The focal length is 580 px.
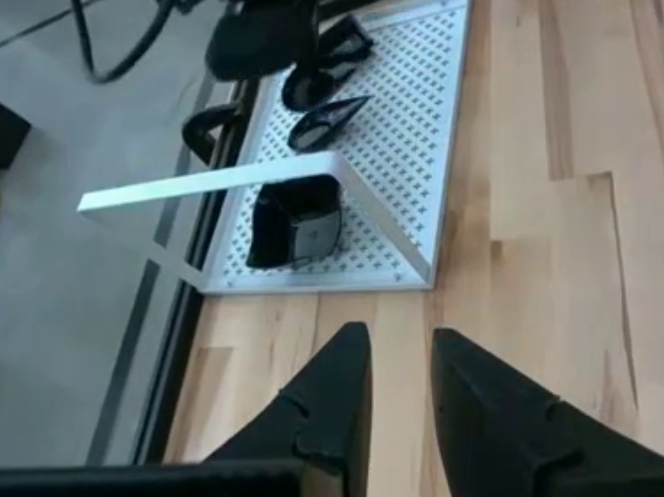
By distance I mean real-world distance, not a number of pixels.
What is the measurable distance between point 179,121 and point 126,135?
323 millimetres

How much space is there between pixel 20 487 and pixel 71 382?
2.155 m

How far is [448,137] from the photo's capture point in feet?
1.575

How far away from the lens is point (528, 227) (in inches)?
16.18

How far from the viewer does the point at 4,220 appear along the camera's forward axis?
2.766 metres

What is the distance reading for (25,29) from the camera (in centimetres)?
379.3

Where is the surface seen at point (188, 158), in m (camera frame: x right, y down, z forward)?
(-0.555, -0.350, 2.248)

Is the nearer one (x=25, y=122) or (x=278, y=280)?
(x=278, y=280)

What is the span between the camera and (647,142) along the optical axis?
39.5cm

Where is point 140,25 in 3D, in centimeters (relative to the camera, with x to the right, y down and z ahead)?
(-100.0, -116.8, 302.9)

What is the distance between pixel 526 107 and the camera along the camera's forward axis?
46.2 centimetres

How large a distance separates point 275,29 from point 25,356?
7.139ft

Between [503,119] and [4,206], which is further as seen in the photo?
[4,206]

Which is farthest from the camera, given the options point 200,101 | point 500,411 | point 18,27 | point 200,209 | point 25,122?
point 18,27

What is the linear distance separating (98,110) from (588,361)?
113.50 inches

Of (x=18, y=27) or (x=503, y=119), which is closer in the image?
(x=503, y=119)

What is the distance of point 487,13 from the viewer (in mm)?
535

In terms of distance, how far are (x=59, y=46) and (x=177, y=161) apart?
175.7 centimetres

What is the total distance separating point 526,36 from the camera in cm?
49.7

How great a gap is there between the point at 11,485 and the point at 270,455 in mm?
29

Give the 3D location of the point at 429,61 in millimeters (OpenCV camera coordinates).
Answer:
(92, -177, 538)

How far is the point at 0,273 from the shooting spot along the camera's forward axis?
2546 mm

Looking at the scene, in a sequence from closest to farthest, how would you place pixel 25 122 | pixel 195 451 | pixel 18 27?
pixel 195 451 → pixel 25 122 → pixel 18 27
